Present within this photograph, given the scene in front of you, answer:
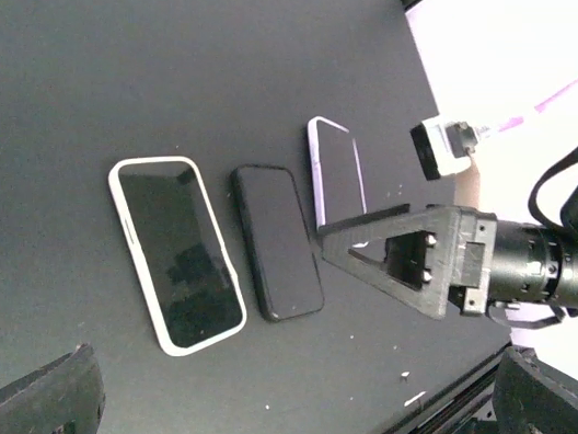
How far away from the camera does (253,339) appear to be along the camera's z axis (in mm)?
364

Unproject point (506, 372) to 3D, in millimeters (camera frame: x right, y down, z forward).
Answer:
(46, 33, 89)

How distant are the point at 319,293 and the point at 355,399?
113 millimetres

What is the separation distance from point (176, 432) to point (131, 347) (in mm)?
67

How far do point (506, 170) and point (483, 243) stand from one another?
609 mm

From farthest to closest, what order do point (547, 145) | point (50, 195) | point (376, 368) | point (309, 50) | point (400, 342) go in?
point (547, 145), point (309, 50), point (400, 342), point (376, 368), point (50, 195)

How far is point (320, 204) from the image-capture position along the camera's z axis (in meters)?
0.46

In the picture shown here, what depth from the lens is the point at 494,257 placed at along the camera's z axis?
0.875 feet

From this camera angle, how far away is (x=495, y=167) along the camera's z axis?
2.593 feet

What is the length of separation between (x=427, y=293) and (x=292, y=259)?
0.593ft

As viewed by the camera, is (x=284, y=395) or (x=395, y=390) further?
(x=395, y=390)

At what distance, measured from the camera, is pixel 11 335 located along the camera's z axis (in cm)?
25.2

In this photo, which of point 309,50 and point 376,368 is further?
point 309,50

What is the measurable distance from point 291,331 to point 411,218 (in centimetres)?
19.5

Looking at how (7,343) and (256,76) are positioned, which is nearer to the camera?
(7,343)

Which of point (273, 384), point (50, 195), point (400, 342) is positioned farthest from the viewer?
point (400, 342)

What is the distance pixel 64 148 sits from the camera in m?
0.31

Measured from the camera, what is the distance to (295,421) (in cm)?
36.6

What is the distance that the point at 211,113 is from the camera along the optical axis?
1.358ft

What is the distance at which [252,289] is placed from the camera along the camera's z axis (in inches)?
14.98

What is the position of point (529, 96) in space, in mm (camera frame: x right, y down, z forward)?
(419, -209, 744)

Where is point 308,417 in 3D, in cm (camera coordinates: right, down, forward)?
(1.7, 17.7, 37.6)

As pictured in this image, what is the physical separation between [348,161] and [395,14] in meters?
0.43
